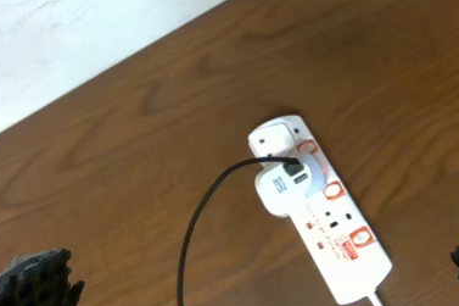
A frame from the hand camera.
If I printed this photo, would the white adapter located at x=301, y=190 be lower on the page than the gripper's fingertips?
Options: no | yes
no
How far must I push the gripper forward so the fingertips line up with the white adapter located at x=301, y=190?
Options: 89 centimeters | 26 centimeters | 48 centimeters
26 centimeters
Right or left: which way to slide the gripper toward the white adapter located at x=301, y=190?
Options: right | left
right
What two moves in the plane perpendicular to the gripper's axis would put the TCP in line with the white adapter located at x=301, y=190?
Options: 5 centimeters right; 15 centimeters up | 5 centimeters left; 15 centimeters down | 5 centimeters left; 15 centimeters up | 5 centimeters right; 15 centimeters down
5 centimeters right; 15 centimeters down
